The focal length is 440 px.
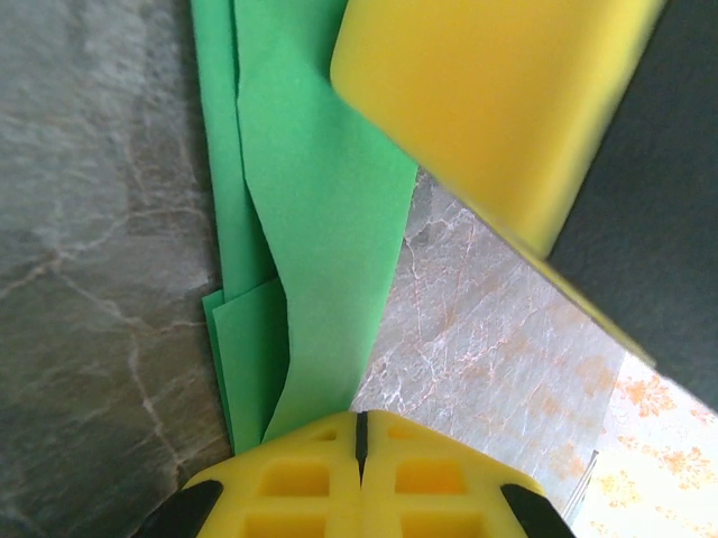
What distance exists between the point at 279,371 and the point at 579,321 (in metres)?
0.230

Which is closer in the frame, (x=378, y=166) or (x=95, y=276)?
(x=95, y=276)

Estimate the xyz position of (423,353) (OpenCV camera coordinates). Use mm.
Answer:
(18, 22, 114)

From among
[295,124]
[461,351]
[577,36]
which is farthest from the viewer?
[461,351]

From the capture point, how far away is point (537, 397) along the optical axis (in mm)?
228

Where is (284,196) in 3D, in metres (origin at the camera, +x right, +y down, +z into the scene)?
(-0.010, -0.010, 0.063)

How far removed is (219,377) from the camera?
0.065m

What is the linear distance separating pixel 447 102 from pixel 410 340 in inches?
2.67

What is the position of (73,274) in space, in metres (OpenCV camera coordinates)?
(-0.030, 0.000, 0.046)

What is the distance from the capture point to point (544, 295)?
0.185m

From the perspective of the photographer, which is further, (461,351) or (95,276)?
(461,351)

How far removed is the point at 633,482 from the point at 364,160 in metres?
0.699

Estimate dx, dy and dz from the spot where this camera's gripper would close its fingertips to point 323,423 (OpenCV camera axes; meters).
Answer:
(-0.007, -0.006, -0.010)

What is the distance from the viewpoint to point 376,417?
0.086 m

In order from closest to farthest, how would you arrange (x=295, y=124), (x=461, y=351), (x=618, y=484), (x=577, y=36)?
(x=577, y=36) → (x=295, y=124) → (x=461, y=351) → (x=618, y=484)

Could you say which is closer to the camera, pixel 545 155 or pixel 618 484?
pixel 545 155

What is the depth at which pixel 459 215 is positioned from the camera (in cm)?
10.8

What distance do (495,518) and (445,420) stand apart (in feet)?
0.283

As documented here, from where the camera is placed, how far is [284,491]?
7.0 centimetres

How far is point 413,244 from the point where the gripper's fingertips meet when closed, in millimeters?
42

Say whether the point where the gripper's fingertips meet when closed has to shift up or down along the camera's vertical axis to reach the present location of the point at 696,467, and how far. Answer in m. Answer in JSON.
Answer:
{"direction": "down", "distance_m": 0.208}

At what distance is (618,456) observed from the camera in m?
0.590

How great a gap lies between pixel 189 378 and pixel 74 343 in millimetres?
17

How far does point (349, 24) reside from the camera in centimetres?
5.7

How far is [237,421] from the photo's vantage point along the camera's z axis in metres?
0.069

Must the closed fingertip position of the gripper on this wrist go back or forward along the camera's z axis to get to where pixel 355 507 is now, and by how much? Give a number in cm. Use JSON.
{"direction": "back", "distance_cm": 3.6}

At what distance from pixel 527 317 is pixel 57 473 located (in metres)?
0.162
